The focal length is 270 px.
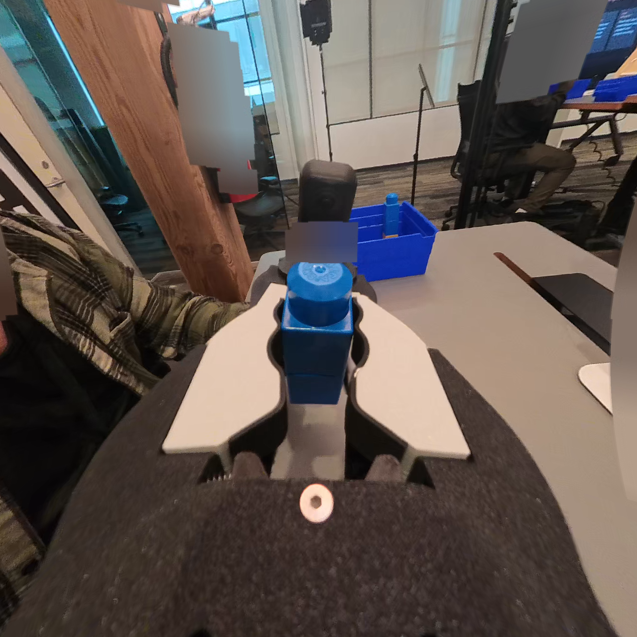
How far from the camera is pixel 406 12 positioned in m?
3.648

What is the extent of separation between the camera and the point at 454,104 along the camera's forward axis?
4252mm

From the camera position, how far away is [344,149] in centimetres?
457.6

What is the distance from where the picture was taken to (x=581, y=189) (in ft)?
9.291

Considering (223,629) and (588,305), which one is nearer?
(223,629)

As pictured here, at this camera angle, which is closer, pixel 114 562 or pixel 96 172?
pixel 114 562

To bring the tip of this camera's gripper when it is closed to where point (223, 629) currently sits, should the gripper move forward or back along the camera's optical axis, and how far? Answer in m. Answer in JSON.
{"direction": "back", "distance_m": 0.107}

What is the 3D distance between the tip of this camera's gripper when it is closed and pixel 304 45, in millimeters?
5098

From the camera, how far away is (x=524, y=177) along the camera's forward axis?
2235mm

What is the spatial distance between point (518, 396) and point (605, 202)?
348.0 centimetres

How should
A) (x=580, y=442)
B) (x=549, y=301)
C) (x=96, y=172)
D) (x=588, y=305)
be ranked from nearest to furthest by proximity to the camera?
1. (x=580, y=442)
2. (x=588, y=305)
3. (x=549, y=301)
4. (x=96, y=172)

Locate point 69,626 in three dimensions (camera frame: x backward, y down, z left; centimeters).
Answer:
(-3.6, 4.2, 3.4)

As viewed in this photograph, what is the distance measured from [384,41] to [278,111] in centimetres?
176.3

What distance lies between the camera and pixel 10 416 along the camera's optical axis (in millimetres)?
259

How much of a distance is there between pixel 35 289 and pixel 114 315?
94 mm

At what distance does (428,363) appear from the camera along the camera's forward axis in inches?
3.43

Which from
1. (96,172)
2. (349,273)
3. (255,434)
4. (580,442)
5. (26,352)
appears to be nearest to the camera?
(255,434)

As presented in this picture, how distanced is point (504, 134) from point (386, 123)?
10.312 feet

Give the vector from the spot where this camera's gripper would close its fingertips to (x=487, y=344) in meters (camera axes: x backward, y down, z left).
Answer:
(-0.277, 0.050, -0.266)

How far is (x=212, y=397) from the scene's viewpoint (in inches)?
2.90

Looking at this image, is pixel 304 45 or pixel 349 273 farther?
pixel 304 45

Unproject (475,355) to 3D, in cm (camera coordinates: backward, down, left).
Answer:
(-40.6, 5.7, -23.9)

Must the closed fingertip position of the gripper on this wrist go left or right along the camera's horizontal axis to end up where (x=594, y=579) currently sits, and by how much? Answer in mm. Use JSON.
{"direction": "right", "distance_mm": 224}

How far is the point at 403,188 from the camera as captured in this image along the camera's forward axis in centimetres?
375.6

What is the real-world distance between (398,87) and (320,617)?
18.345ft

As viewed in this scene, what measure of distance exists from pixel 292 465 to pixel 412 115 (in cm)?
548.5

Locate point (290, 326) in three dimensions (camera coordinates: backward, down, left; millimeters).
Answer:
(-109, 3, 11)
